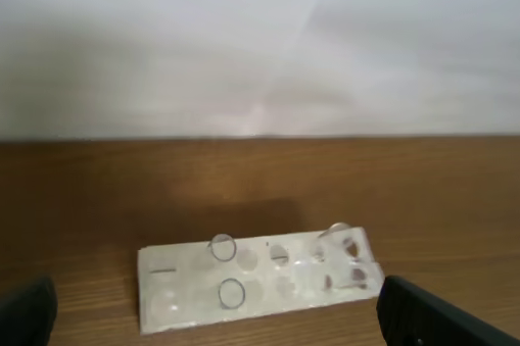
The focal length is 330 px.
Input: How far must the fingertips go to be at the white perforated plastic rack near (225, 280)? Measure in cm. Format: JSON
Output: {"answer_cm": 13.4}
